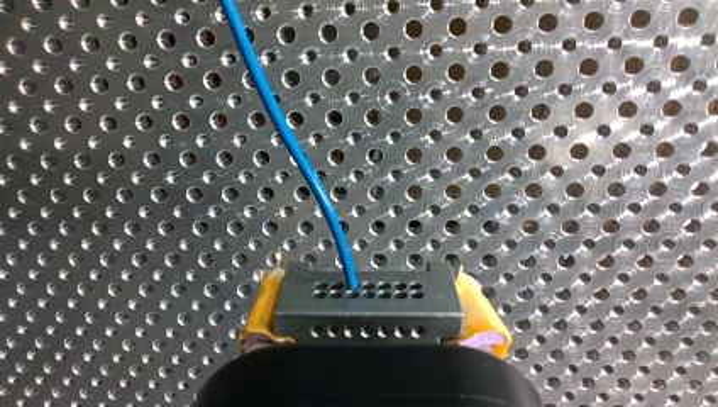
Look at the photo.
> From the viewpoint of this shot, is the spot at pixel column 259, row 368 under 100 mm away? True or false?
True
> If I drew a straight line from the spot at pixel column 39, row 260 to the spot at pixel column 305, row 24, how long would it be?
214 mm
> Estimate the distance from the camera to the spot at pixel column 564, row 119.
247 mm
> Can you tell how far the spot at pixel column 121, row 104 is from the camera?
268 mm
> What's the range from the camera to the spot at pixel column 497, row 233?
272 mm
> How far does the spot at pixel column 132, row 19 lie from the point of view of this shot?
249 mm
